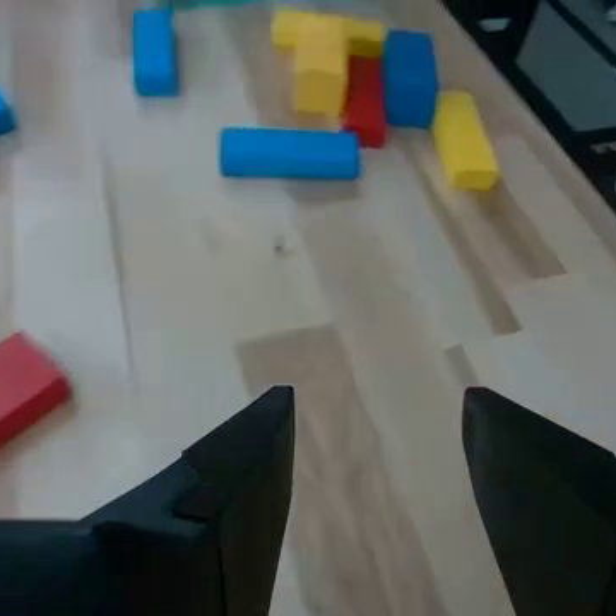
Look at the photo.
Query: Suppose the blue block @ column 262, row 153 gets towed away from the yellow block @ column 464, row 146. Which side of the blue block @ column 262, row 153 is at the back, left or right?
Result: right
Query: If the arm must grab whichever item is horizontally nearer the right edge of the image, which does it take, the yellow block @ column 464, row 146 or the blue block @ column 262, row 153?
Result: the yellow block
